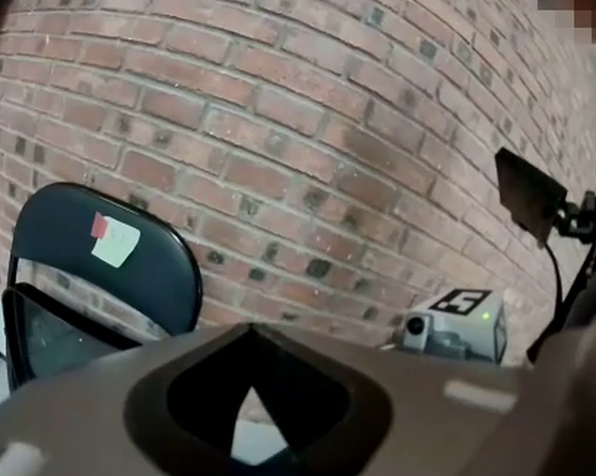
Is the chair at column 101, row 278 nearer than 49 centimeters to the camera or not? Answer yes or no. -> yes
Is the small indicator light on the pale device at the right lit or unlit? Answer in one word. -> Lit
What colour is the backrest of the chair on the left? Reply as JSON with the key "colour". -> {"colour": "black"}
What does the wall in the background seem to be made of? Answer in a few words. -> Bricks and mortar
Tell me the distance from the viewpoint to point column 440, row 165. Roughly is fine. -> 40 centimeters
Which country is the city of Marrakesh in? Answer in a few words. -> Morocco
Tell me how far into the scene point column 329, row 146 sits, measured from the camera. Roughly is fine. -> 35 centimeters
